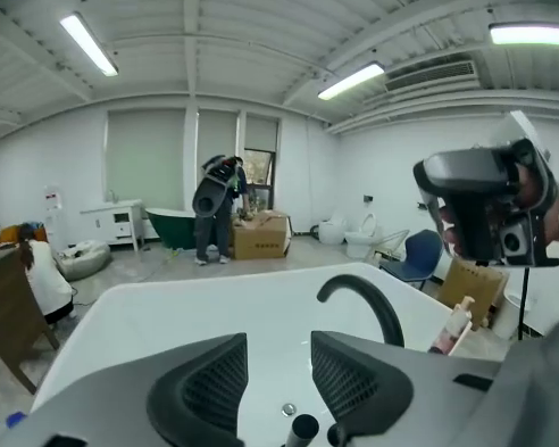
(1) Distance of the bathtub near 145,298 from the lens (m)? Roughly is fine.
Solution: 0.6
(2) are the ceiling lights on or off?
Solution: on
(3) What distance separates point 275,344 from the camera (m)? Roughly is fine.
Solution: 0.8
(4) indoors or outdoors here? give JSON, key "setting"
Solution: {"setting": "indoors"}
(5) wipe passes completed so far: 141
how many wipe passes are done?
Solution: 141 passes
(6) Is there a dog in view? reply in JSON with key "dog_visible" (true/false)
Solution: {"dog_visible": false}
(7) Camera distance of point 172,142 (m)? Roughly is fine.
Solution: 2.7
